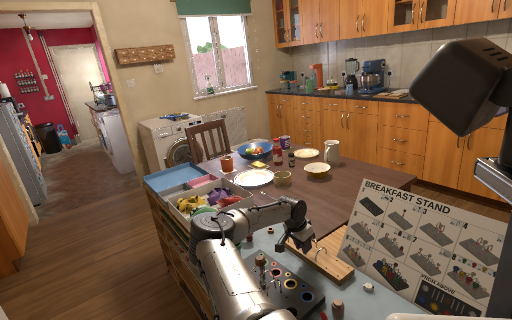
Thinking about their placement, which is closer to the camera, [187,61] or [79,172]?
[187,61]

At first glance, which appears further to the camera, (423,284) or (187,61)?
(187,61)

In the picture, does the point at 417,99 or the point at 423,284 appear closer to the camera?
the point at 417,99

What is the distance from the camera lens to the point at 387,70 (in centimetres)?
328.0

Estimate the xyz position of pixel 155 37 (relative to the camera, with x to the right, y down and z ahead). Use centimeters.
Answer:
(-119.0, -145.0, 329.7)

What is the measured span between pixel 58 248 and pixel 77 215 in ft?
2.027

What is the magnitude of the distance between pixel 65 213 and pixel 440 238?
3.646m

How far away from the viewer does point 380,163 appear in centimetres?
307.5

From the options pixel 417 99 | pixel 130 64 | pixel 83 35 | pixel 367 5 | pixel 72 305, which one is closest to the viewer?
pixel 417 99

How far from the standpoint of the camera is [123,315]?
70.11 inches

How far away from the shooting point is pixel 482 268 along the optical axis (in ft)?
2.256

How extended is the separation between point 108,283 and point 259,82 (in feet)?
10.765

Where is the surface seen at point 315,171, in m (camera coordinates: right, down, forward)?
(0.358, 0.069, 1.674)

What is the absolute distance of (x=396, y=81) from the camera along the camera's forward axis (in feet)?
10.636

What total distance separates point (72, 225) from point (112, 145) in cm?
140.1

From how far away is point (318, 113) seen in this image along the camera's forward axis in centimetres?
359.9

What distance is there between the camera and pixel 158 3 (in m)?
3.233

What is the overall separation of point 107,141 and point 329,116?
122.44 inches

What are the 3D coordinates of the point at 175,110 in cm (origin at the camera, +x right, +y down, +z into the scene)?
(-105.1, -64.6, 363.6)

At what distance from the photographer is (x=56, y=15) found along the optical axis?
15.107 ft

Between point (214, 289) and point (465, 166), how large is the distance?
2701 mm

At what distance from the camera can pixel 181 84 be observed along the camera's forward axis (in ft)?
11.825

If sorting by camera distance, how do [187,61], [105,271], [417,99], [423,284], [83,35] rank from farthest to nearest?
[83,35] > [187,61] > [105,271] > [423,284] > [417,99]
